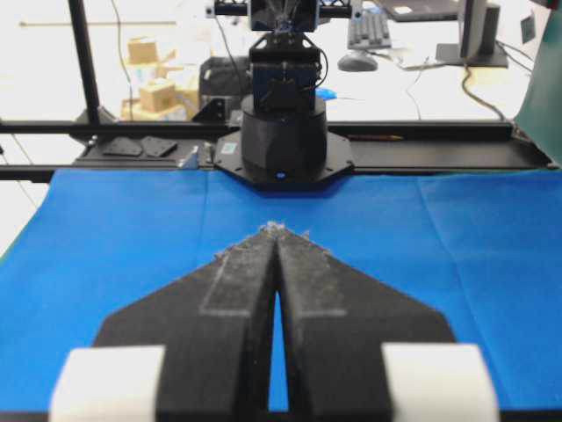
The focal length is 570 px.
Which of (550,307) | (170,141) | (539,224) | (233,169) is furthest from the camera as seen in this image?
(170,141)

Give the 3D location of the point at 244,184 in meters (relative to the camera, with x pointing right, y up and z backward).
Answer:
(-0.045, 0.050, -0.792)

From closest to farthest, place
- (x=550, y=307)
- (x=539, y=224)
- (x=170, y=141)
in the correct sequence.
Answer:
(x=550, y=307), (x=539, y=224), (x=170, y=141)

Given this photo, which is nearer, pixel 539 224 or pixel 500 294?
pixel 500 294

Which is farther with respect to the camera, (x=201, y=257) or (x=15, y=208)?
(x=15, y=208)

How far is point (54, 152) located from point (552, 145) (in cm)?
77.8

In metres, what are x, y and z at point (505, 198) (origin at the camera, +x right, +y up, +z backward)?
(0.301, 0.029, -0.752)

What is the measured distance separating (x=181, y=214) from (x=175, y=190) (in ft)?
0.217

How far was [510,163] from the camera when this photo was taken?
0.880m

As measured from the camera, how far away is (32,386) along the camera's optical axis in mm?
483

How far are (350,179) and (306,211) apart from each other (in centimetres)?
10.7

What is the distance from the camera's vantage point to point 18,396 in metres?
0.473

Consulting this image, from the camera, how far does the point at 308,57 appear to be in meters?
0.726

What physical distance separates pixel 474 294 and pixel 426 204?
0.184m

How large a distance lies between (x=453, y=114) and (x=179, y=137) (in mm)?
614

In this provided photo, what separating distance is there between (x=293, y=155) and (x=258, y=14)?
7.52 inches

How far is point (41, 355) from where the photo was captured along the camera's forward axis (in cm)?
51.4

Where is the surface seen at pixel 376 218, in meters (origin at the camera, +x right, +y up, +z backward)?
(0.124, 0.002, -0.715)

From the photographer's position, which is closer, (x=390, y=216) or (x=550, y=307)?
(x=550, y=307)

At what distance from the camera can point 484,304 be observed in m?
0.574

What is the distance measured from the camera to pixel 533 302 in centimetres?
57.7

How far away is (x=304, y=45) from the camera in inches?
28.79

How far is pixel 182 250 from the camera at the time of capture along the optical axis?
0.657m
